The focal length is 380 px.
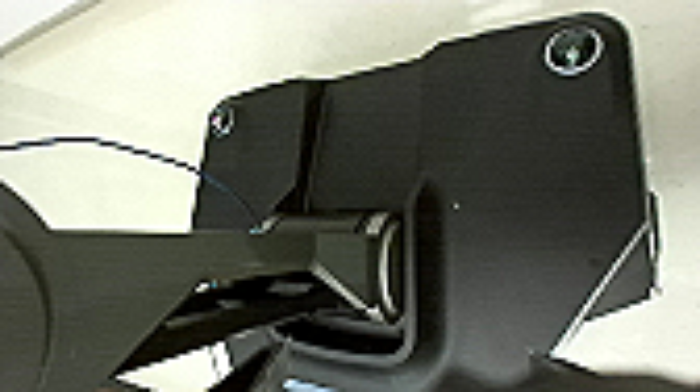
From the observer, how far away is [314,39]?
91.8 centimetres

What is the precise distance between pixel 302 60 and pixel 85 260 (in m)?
0.836

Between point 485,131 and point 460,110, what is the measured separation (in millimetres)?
40

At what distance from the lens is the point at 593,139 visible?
39.7 cm

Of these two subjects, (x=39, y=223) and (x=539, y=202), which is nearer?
(x=39, y=223)

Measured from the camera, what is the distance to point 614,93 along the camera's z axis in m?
0.393

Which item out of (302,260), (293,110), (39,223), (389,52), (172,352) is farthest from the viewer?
(389,52)

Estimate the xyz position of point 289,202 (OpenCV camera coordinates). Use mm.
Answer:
(-89, 10, 563)

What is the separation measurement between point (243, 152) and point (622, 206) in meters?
0.530

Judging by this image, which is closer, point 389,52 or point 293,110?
point 293,110

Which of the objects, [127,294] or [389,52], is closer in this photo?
[127,294]

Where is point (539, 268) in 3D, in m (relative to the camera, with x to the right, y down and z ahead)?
(0.204, 0.079, 0.404)

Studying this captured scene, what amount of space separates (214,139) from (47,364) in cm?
55.5

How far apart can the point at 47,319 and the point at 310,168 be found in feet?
1.459

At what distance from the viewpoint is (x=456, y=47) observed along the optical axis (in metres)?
0.476

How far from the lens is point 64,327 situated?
0.166m

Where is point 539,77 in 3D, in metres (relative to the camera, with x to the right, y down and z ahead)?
(0.216, -0.135, 0.428)

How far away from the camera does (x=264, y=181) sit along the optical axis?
600mm

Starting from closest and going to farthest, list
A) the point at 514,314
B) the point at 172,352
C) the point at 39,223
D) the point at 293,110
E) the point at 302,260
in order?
the point at 39,223
the point at 172,352
the point at 302,260
the point at 514,314
the point at 293,110

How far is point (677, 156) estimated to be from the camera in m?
0.557

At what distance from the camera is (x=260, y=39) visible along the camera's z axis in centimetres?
100.2

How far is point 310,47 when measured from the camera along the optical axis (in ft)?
3.027

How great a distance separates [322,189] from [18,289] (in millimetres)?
438
